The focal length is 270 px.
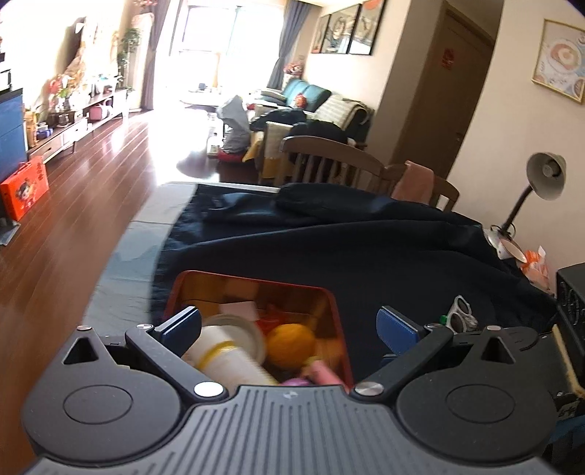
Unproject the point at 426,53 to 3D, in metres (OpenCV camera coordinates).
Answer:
(1.155, -1.602, 1.673)

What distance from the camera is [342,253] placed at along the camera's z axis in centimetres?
48.1

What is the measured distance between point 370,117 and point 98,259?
7.375 ft

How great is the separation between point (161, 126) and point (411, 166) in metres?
3.459

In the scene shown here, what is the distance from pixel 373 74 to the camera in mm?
2017

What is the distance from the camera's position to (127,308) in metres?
0.302

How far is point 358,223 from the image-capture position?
50.0 centimetres

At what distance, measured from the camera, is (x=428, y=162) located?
239.9cm

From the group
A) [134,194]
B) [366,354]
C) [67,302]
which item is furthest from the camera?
[134,194]

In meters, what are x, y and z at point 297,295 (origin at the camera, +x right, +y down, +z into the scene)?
(0.010, 0.064, 0.336)

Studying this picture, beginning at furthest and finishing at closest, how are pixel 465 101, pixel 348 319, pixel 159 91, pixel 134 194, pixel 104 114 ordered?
pixel 159 91
pixel 104 114
pixel 465 101
pixel 134 194
pixel 348 319

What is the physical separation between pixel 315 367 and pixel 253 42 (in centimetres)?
494.0

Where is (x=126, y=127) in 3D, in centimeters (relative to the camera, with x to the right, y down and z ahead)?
(-225.9, -162.4, 306.4)

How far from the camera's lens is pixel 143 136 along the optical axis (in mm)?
2887

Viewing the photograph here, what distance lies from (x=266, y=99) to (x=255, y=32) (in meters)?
1.463

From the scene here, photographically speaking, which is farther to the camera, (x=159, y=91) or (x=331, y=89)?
(x=159, y=91)

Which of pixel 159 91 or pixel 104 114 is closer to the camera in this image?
pixel 104 114

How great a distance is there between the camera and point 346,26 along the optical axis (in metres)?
2.403

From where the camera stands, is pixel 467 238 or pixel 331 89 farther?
pixel 331 89

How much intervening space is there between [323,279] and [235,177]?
209.9cm

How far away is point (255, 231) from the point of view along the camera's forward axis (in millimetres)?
499

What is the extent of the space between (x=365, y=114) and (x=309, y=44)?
110.21 inches

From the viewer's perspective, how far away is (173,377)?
0.062 metres
